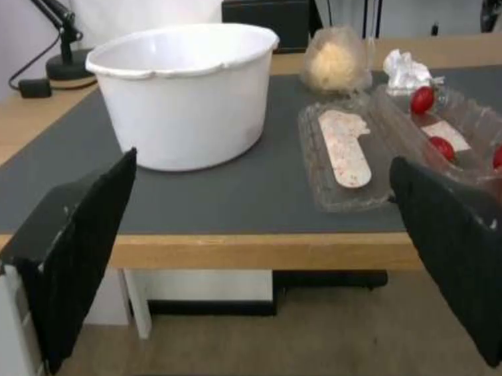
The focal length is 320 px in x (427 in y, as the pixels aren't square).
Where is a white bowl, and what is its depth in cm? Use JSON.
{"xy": [184, 88], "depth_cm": 30.6}
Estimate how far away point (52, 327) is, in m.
0.076
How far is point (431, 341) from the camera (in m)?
1.147
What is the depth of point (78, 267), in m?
0.087
